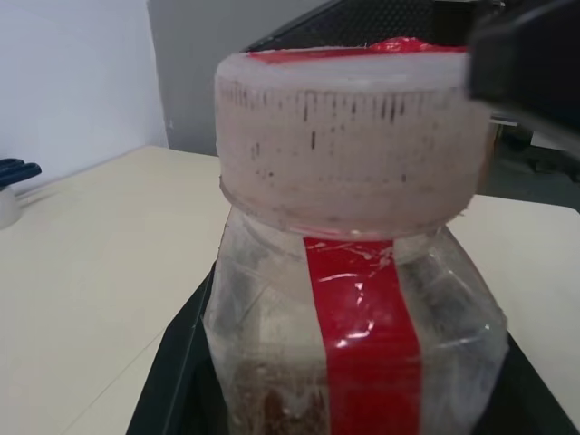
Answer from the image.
<question>Camera distance of point 199,327?</question>
<answer>About 65 mm</answer>
<question>From where the camera sits, does point 166,73 lie nearer than point 556,15?</question>
<answer>No</answer>
<question>Identify whichever of point 543,72 and point 63,418 lies farther from the camera.</question>
<answer>Point 63,418</answer>
<question>Give me the depth of point 201,333.</question>
<answer>About 64 mm</answer>
<question>the camera and point 159,387 more than 79 mm apart?</question>
<answer>No</answer>
<question>What is the direct line distance between point 159,387 and point 166,73?</question>
<answer>About 865 mm</answer>
